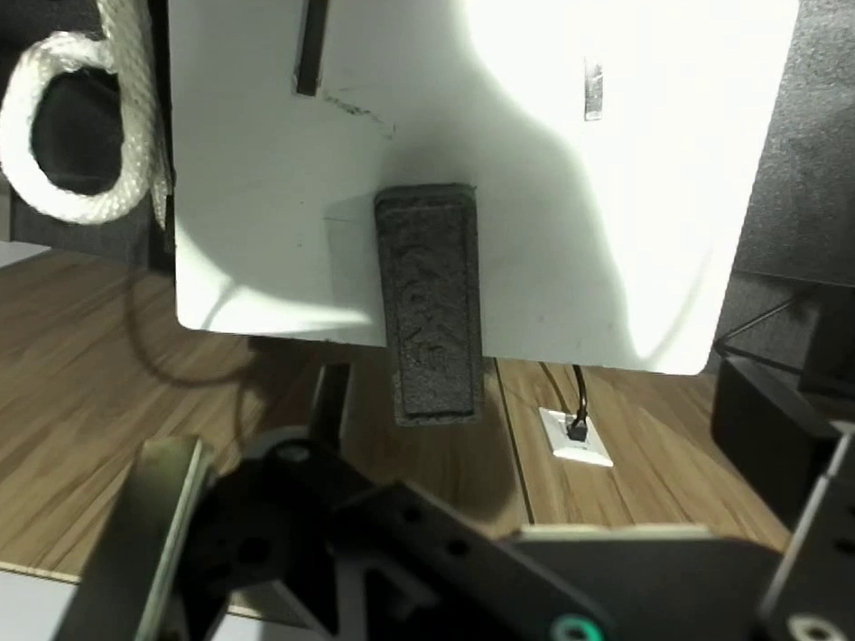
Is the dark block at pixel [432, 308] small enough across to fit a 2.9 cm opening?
no
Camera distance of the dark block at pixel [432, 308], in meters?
around 0.334 m
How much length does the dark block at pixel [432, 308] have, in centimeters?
around 12.7 cm
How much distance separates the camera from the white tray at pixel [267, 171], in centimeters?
around 34.7 cm
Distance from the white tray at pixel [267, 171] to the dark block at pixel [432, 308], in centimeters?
around 11.3 cm
